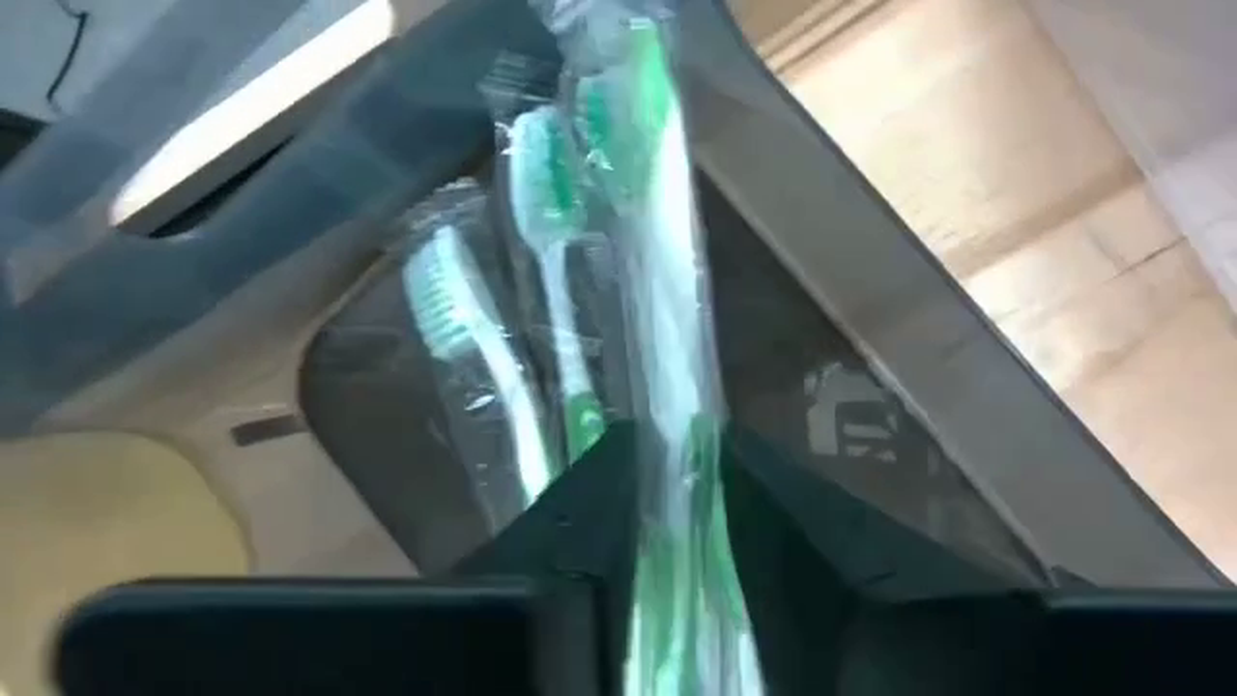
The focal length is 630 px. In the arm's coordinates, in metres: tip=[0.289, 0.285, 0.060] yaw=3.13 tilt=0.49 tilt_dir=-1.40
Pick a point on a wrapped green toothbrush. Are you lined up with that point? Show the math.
Wrapped green toothbrush: at (648, 213)
Spot straight below the gripper: (680, 462)
Error right in the picture ~ -0.006 m
Error up in the picture ~ 0.045 m
Picture right, in the arm's axes = (cos(yaw), sin(yaw)) = (cos(3.13), sin(3.13)) = (-1.000, 0.012)
Picture up, in the arm's axes = (-sin(yaw), cos(yaw)) = (-0.012, -1.000)
Move = error right * picture right + error up * picture up = -0.006 * (-1.000, 0.012) + 0.045 * (-0.012, -1.000) = (0.005, -0.045) m
Target = tip + move = (0.289, 0.285) + (0.005, -0.045) = (0.294, 0.240) m
Length of the move = sqrt(0.005**2 + (-0.045)**2) = 0.045 m
Lined up (within 0.02 m)? 0.045 >= 0.02, so no
